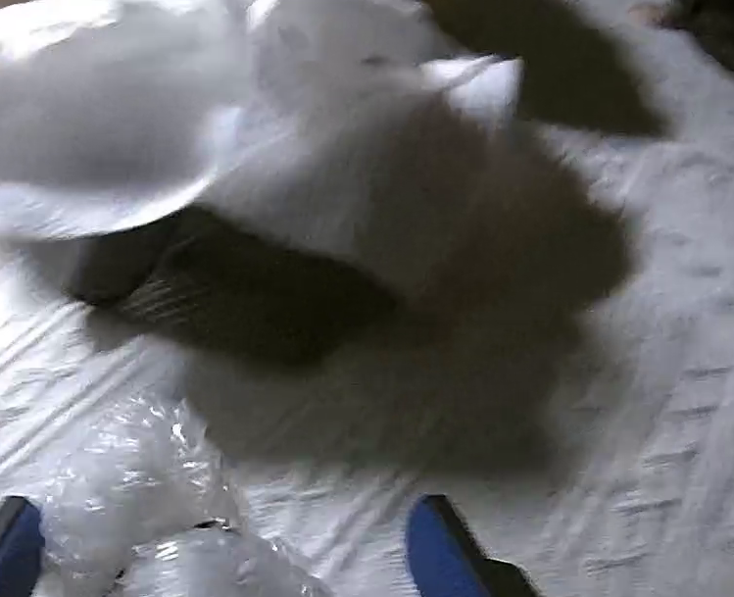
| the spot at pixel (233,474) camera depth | 0.138 meters |
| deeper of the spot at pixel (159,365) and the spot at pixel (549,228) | the spot at pixel (549,228) |
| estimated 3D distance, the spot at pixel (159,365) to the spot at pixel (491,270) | 0.104 meters |
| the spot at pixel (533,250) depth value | 0.195 meters |
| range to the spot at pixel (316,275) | 0.178 meters |
